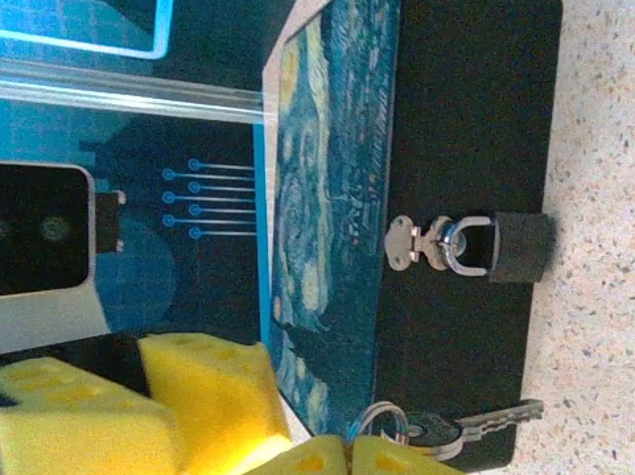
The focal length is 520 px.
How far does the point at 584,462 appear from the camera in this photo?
0.694 ft

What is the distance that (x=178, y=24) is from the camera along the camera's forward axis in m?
0.69

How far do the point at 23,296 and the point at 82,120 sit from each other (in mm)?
694

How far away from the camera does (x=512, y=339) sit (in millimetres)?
244

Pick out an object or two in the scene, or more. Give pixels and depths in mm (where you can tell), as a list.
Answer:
- silver hasp (411, 243): 216 mm
- padlock (520, 248): 224 mm
- black box (461, 110): 222 mm
- key ring (382, 424)

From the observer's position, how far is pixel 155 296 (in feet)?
2.54

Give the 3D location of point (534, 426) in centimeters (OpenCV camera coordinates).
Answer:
(10.6, 9.3, 24.1)

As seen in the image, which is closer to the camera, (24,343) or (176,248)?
(24,343)

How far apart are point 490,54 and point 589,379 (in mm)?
147

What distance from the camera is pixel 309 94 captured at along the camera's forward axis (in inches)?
12.13

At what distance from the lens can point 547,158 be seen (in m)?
0.24

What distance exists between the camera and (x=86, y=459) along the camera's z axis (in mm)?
105

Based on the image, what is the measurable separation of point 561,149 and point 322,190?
121mm

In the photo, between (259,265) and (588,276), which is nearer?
(588,276)

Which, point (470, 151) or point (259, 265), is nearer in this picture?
point (470, 151)

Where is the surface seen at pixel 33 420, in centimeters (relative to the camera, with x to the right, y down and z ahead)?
(-5.9, 3.8, 10.7)

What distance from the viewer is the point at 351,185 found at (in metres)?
0.25

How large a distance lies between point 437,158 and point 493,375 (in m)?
0.11
